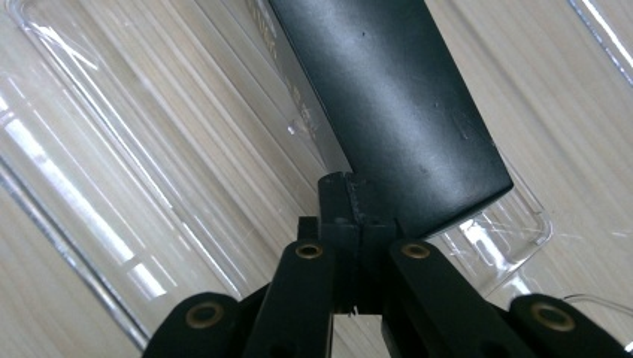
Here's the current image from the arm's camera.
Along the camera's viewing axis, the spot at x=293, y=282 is 6.2 centimeters out.
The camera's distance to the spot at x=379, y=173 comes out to 9.8 centimeters.
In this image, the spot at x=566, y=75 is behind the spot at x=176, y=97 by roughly 2.4 centimeters.
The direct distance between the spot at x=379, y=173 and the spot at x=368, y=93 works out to 3.0 centimeters.
